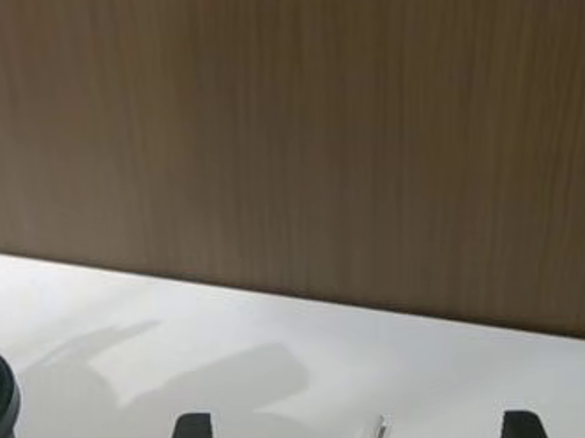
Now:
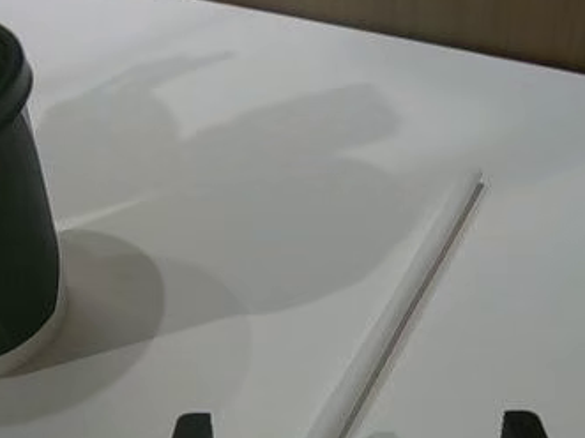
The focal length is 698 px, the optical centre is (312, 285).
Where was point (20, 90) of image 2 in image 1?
[13, 410]
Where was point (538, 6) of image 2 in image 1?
[408, 271]
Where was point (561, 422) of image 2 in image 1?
out of view
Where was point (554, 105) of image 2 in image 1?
[432, 349]
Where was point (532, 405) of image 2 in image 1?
out of view
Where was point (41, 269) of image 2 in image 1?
out of view
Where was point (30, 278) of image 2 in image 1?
out of view
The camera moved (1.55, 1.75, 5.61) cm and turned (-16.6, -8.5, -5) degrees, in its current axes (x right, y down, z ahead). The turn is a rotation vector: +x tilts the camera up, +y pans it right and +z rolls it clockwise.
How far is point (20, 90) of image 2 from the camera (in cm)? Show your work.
Match in image 1: (13, 410)
Lens distortion: small
With the camera's turn undone = (13, 410) rotated by (16.6, 8.5, 5) degrees = (130, 184)
Shift in x = 130 − 20 = 110 px
Pixels from centre = 130 − 312 = -182 px
Depth = (focal length × move right − pixels from centre × move ahead) ÷ shift = (698 × 1.55 − (-182) × 5.61) ÷ 110 = (1081.9 − (-1021.02)) ÷ 110 = 2102.92 ÷ 110 = 19.1 cm
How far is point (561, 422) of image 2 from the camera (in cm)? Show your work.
Match in image 1: out of view, so can't triangulate
Estimated depth ≈ 22.0 cm
